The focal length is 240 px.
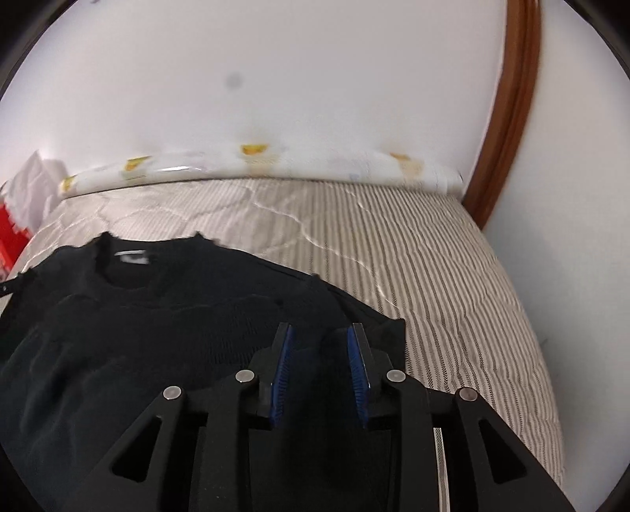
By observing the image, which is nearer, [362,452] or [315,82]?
[362,452]

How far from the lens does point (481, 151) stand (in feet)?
1.12

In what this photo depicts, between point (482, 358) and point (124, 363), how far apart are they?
1.022 ft

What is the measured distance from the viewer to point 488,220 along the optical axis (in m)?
0.40

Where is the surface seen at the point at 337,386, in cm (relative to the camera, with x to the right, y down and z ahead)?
(1.2, 7.7, 14.7)

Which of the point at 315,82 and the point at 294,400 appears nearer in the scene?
the point at 294,400

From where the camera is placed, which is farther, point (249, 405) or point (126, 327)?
point (126, 327)

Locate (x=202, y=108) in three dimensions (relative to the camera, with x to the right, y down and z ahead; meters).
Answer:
(-0.182, -0.251, 0.289)

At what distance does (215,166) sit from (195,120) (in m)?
0.09

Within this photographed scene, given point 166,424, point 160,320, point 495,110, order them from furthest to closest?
point 495,110, point 160,320, point 166,424

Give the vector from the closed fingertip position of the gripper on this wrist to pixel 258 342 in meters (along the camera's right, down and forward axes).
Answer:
(-0.045, 0.018, 0.038)

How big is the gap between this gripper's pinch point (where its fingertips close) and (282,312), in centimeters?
6.5

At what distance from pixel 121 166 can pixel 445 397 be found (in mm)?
553

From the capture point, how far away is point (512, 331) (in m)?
0.20

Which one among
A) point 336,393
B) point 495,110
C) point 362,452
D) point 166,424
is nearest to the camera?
point 166,424

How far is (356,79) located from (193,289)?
34.7 centimetres

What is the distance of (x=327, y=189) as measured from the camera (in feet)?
1.15

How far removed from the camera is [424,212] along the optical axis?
13.60 inches

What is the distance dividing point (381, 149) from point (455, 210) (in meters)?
0.16

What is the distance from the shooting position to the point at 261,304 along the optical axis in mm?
191

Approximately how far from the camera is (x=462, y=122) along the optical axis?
0.31 m

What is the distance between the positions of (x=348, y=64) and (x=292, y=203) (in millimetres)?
227

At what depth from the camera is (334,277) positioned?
235mm

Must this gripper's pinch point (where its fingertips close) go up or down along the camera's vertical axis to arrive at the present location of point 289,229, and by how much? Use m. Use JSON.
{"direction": "up", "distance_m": 0.081}

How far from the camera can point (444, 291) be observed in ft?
0.77

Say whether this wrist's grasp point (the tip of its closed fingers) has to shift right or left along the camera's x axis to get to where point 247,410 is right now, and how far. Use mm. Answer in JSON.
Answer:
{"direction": "left", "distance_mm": 24}

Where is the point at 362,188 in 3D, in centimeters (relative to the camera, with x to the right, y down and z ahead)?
(6.9, -12.8, 37.0)
